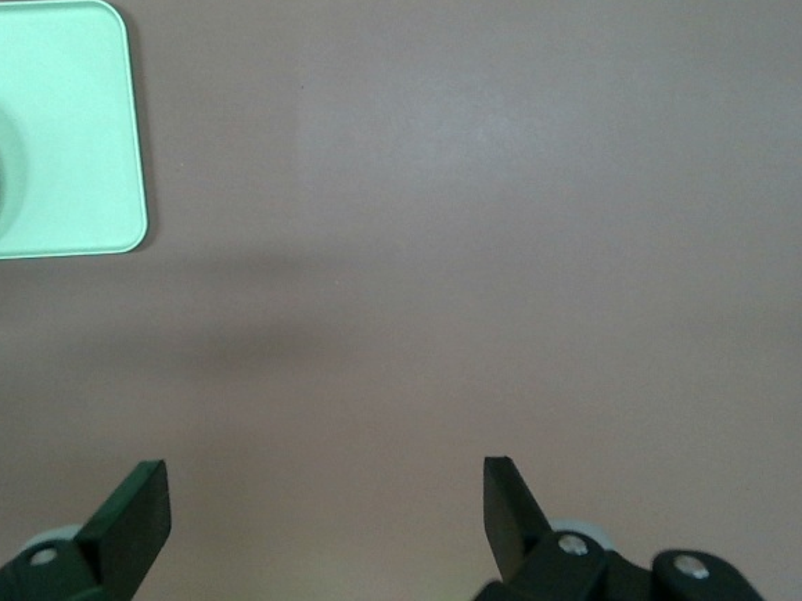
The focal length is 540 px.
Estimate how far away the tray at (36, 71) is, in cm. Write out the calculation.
True size: about 26.6 cm
Edge pixels: (19, 2), (40, 254)
Size in the image = sqrt((40 - 19)^2 + (254 - 2)^2) = 253 px
Distance = focal length * true size / size in the image = 540 * 26.6 / 253 = 56.8 cm
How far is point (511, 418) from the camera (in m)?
0.636
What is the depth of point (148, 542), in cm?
13.5
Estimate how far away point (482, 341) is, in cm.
62.1
